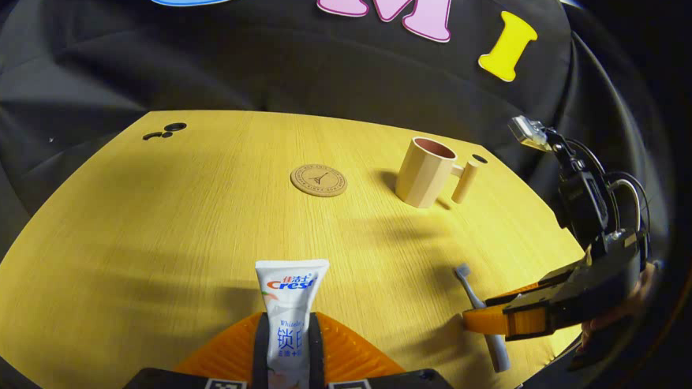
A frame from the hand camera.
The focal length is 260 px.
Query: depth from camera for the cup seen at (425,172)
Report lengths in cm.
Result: 37.7
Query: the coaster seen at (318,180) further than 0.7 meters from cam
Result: No.
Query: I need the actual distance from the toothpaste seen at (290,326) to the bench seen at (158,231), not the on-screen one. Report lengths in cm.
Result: 23.4
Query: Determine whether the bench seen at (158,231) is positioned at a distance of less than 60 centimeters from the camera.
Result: Yes.
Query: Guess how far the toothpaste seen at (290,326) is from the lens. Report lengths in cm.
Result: 11.1
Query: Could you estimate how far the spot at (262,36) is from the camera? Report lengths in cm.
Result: 44.7
